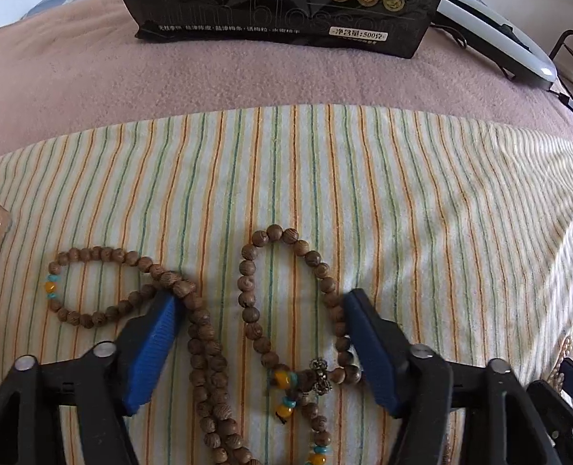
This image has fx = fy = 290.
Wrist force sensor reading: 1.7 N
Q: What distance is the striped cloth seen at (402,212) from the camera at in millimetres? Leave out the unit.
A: 131
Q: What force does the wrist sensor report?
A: The wrist force sensor reports 1.7 N.
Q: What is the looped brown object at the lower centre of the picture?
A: It is a string of brown beads with a few colored beads.
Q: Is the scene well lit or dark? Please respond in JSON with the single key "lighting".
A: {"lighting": "well lit"}
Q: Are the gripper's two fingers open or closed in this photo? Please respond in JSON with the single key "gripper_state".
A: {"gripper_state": "open"}
